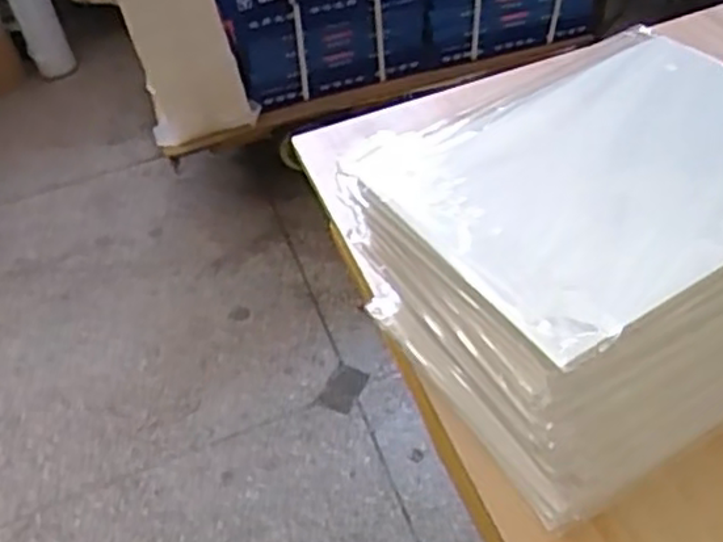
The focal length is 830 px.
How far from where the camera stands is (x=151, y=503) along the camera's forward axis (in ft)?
4.928

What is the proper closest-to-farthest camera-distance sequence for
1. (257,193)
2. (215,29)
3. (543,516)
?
(543,516) → (215,29) → (257,193)

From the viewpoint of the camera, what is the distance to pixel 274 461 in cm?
152.7

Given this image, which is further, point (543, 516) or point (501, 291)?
point (543, 516)

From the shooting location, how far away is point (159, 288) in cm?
187.3

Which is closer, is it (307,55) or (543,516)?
(543,516)

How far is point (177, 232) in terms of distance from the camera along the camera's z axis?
1954 millimetres

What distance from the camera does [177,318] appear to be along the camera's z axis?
1.809 meters

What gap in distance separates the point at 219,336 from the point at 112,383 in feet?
0.744

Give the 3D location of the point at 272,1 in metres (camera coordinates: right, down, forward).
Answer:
(-0.187, -0.565, 1.733)

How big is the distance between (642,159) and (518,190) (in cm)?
7.9

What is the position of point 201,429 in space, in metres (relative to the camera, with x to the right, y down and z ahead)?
(-0.294, 0.291, 1.587)

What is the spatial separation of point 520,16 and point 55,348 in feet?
4.183

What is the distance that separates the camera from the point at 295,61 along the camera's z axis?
1.837 metres

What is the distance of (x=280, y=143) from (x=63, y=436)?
2.527ft

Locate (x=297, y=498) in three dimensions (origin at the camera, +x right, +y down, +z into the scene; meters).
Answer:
(-0.109, 0.388, 1.474)

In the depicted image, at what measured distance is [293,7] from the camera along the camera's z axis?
5.706ft

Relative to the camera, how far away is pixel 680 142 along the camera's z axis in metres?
0.486

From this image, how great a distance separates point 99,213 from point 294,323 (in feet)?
2.221

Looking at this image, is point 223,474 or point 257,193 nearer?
point 223,474

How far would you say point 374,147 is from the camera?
0.549m

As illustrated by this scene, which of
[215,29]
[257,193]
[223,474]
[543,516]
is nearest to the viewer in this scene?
[543,516]

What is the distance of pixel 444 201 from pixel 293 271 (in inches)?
54.03
